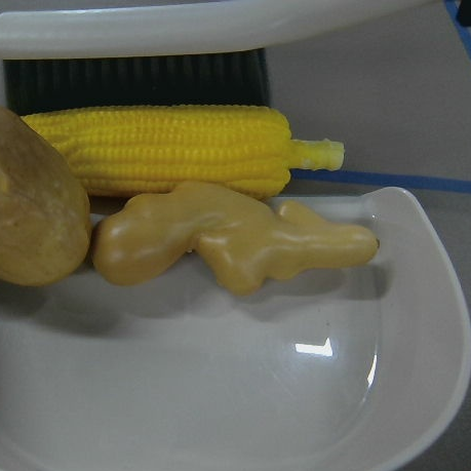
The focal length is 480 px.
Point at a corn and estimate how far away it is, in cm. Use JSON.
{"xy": [124, 151], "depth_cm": 22.9}
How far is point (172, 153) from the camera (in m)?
0.229
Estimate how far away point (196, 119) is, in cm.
23.4
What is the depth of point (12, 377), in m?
0.207
